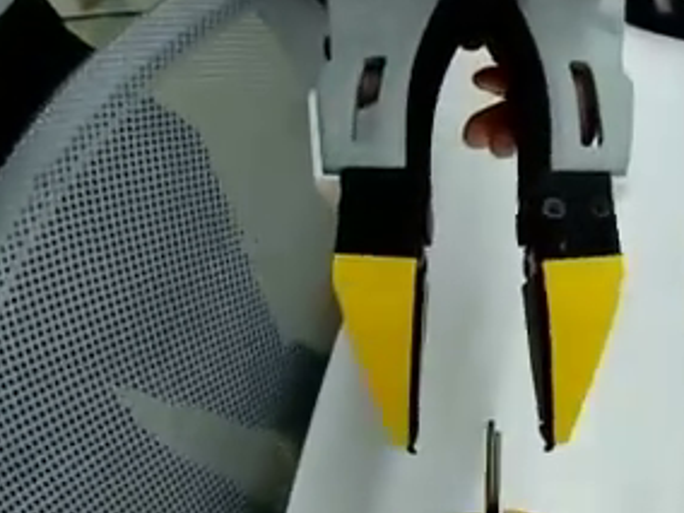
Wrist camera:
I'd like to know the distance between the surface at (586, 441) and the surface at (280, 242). 193 millimeters
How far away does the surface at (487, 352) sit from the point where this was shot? 246 millimeters
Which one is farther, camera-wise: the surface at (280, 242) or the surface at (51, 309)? the surface at (280, 242)
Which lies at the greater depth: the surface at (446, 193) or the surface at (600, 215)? the surface at (446, 193)
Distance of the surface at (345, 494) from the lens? 221 millimeters
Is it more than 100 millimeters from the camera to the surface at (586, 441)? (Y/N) Y
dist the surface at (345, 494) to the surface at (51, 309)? 156 millimeters
